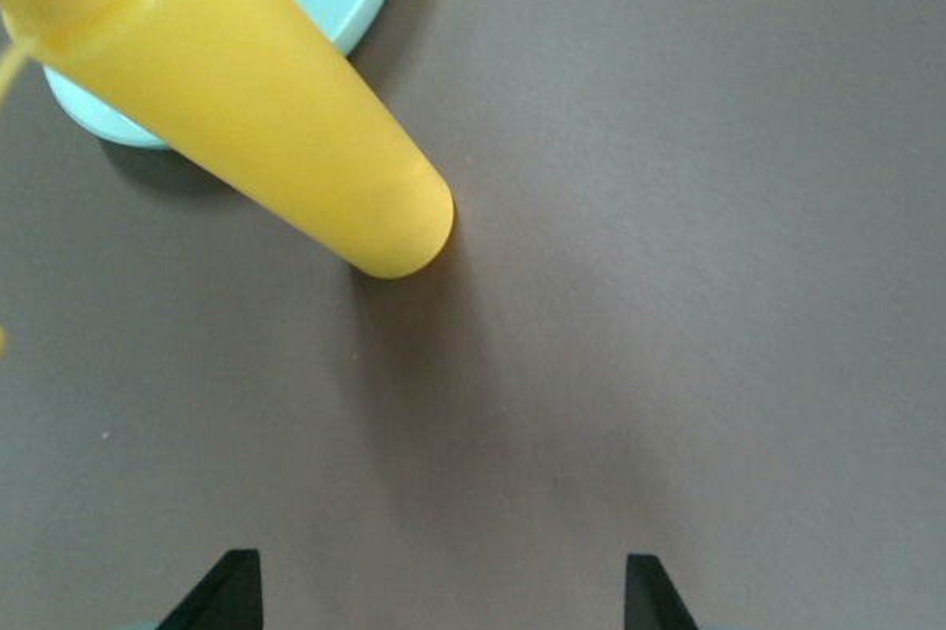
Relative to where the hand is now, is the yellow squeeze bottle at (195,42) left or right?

left

